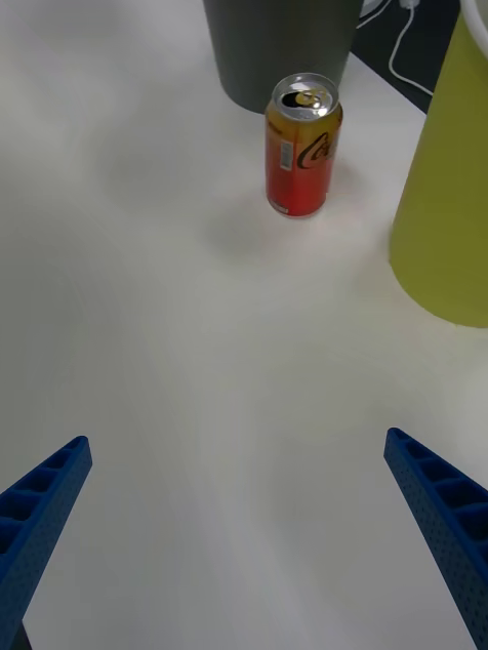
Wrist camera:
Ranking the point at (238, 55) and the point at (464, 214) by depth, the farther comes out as the point at (238, 55).
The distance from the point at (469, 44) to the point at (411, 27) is 1739 millimeters.
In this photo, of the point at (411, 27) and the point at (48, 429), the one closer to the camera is the point at (48, 429).
